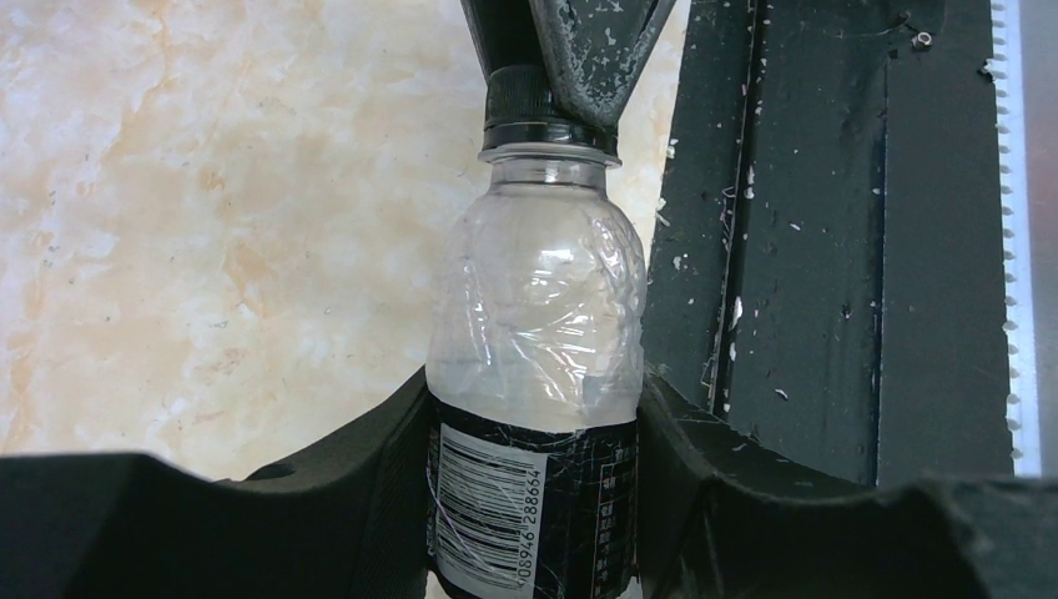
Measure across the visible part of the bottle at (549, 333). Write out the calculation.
Real size ≈ 4.2 cm
Edges: (434, 330), (638, 336)
Size in pixels = √((638 − 434)² + (336 − 330)²) = 204 px
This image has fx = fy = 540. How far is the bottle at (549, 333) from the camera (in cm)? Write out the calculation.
Depth = focal length × real size ÷ size in pixels = 540 × 4.2 ÷ 204 = 11.1 cm
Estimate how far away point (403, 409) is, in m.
0.105
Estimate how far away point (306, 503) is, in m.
0.045
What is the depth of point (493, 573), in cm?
10.2
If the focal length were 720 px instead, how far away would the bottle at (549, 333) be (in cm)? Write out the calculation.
Depth = focal length × real size ÷ size in pixels = 720 × 4.2 ÷ 204 = 14.8 cm
